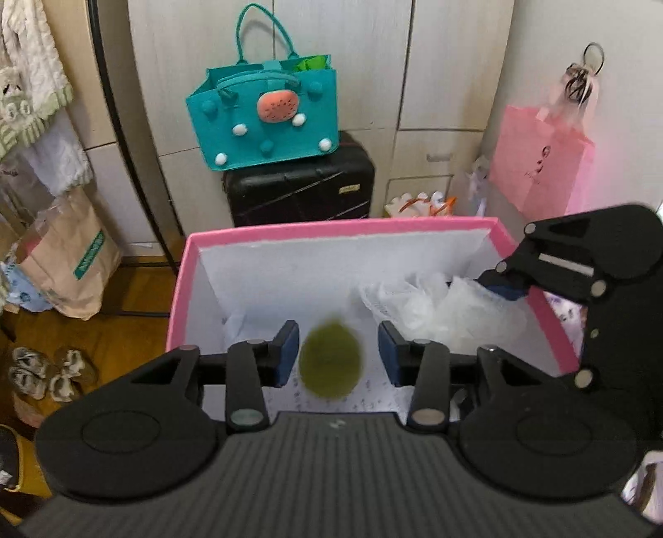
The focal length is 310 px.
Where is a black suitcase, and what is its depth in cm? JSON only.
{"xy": [298, 191], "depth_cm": 67.5}
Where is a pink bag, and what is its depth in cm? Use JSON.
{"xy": [539, 165], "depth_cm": 63.5}
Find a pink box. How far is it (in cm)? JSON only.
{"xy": [331, 226], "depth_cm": 18.3}
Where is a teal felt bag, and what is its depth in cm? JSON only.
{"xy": [276, 146], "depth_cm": 62.1}
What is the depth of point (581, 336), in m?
0.225
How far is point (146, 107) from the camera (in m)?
0.618
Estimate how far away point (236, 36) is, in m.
0.526
